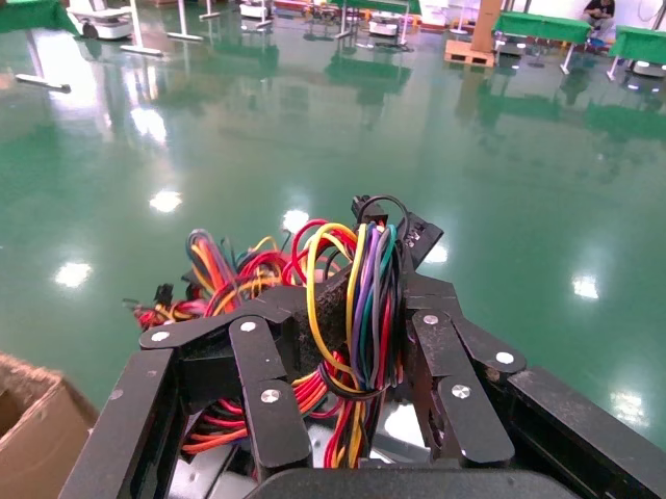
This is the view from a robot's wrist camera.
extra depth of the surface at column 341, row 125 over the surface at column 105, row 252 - 160 centimetres
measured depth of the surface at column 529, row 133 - 380 centimetres
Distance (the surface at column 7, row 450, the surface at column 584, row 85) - 619 centimetres
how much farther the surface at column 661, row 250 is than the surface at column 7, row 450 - 205 centimetres
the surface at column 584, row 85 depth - 521 centimetres
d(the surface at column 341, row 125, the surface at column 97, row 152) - 178 centimetres
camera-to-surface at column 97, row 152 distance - 290 centimetres
